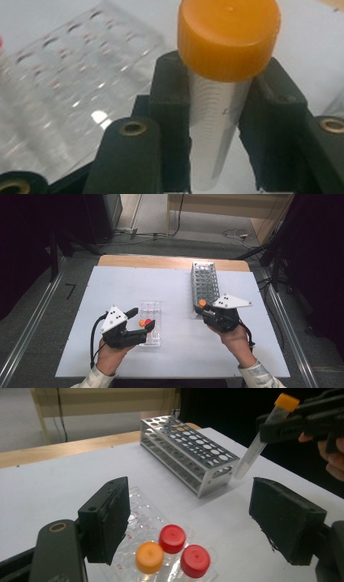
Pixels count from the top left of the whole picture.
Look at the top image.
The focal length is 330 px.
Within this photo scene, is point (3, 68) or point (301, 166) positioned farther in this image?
point (3, 68)

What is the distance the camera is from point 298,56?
0.35 m

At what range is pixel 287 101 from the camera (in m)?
0.07

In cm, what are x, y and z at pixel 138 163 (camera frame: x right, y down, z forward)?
(-0.6, 1.2, 6.2)

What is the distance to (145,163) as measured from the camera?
0.205 feet

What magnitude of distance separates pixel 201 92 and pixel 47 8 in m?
0.39

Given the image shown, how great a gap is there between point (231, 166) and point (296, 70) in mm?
133

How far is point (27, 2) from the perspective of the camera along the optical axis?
422 millimetres

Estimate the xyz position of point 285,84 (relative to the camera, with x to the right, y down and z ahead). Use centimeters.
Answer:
(2.8, -0.3, 7.8)

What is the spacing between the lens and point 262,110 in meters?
0.08

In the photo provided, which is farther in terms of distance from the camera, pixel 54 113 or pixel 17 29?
pixel 17 29

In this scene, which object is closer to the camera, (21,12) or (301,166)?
(301,166)

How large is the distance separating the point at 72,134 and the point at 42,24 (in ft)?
0.63

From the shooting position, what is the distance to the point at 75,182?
0.07 m

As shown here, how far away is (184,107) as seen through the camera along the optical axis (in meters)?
0.07

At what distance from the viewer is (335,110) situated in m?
0.22

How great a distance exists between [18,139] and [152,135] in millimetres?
181
